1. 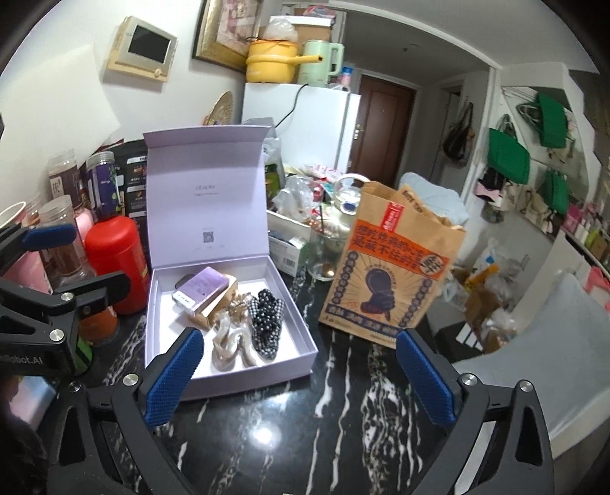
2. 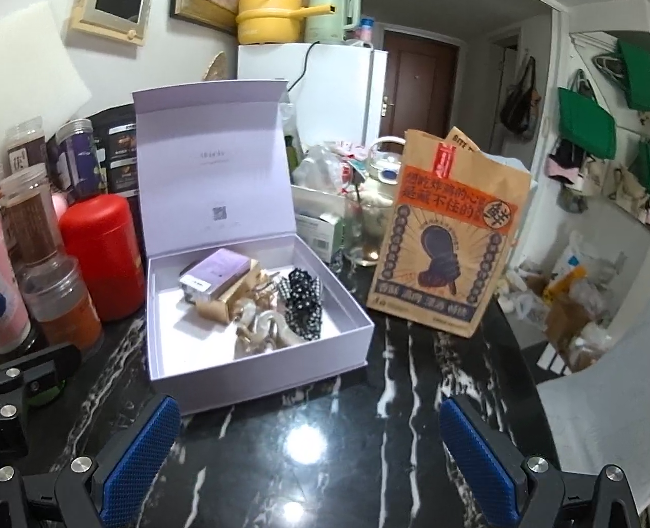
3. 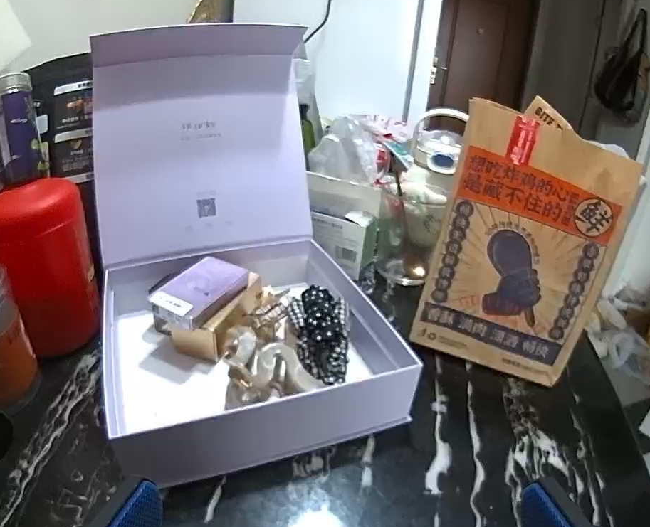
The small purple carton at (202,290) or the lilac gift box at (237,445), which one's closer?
the lilac gift box

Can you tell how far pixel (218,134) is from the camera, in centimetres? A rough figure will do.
44 centimeters

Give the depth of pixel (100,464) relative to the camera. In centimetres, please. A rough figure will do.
27 centimeters

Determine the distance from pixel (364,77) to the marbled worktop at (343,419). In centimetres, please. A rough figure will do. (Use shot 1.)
404 centimeters

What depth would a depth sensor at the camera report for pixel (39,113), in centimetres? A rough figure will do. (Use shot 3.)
38 centimeters

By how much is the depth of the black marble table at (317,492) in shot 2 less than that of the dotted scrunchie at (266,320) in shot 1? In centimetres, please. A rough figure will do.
12 centimeters

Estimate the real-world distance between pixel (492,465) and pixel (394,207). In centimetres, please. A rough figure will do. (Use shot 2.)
32 centimeters

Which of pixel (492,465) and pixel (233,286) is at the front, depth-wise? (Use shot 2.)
pixel (492,465)

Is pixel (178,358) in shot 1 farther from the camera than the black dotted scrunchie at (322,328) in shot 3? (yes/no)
no

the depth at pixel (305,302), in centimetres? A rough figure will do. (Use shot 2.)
35 centimeters

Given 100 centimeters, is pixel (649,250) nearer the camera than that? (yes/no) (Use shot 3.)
no

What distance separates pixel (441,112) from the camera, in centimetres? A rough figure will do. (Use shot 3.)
55 centimeters

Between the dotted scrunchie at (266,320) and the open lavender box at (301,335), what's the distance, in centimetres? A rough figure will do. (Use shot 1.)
6 centimeters

